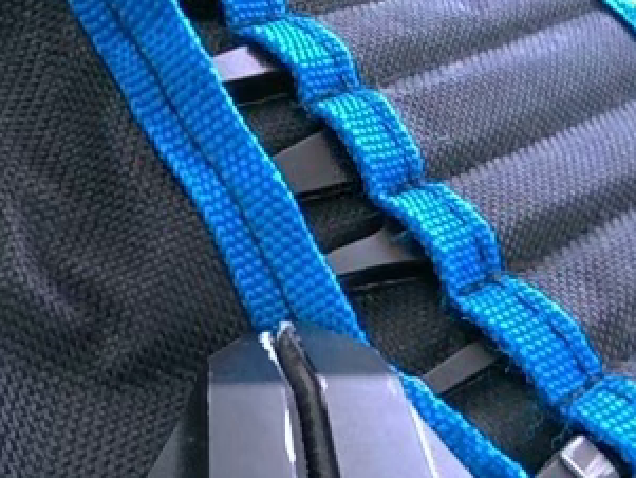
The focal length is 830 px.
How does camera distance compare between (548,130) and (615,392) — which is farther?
(548,130)

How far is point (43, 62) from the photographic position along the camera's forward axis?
11.1 cm

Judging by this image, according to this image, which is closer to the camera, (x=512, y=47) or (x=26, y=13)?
(x=26, y=13)

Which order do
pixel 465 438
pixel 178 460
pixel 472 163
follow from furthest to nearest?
pixel 472 163 → pixel 465 438 → pixel 178 460

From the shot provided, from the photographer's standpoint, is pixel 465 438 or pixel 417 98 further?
pixel 417 98

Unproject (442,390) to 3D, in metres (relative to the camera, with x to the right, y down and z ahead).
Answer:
(0.015, 0.018, 0.103)

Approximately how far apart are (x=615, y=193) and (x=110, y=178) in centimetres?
7.5

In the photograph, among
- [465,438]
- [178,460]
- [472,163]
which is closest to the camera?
[178,460]

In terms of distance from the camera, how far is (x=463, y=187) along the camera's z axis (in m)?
0.12

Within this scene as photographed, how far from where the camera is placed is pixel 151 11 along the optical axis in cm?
11.1

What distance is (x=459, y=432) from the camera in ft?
0.32

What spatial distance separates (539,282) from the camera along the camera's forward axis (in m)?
0.11

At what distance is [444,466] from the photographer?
0.07 meters

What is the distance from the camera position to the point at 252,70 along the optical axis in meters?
0.12

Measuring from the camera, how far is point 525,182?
124 mm

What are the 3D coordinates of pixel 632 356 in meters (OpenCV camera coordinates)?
(0.039, 0.015, 0.111)

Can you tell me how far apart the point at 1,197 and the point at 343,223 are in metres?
0.05

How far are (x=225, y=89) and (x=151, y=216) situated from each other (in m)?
0.02

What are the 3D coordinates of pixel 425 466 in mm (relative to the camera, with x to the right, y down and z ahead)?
(9, 19, 69)

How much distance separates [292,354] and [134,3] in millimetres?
56

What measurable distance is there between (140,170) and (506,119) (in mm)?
58

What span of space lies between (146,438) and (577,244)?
0.217 feet

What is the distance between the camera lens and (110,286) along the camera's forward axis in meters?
0.10
